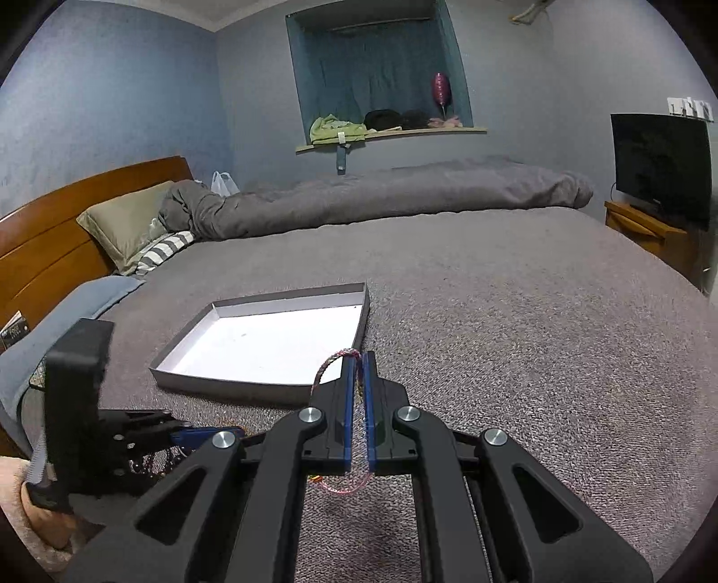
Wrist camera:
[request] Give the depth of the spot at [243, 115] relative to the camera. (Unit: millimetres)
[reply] About 1955 millimetres.
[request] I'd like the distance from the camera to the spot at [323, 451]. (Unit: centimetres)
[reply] About 6.8 centimetres.
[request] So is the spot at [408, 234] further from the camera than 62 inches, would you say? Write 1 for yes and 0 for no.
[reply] 0
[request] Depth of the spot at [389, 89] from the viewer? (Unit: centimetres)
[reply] About 216.3 centimetres.
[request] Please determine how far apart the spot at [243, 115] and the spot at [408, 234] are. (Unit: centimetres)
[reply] About 226.2 centimetres.
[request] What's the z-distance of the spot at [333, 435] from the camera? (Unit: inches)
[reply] About 2.9 inches.
